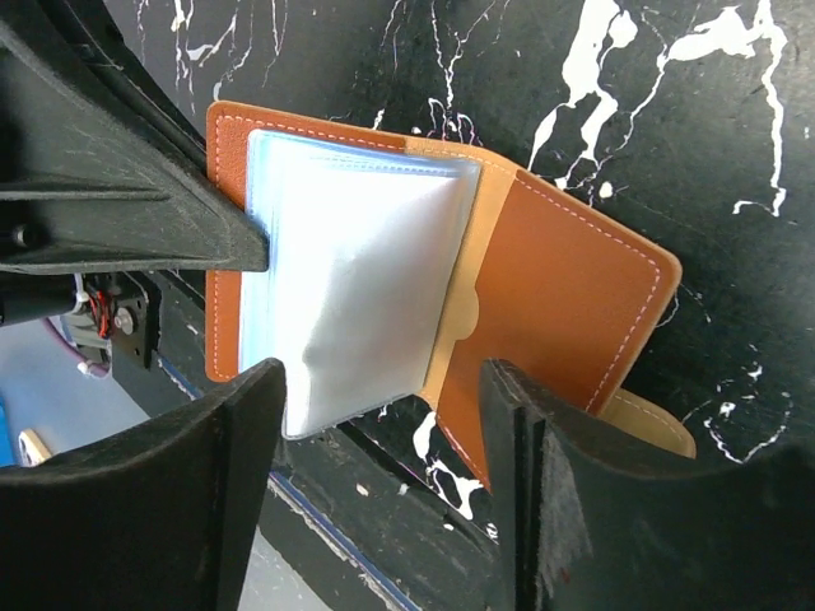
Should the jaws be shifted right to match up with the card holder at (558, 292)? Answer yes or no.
Yes

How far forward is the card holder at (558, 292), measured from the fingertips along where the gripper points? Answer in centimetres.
1.0 cm

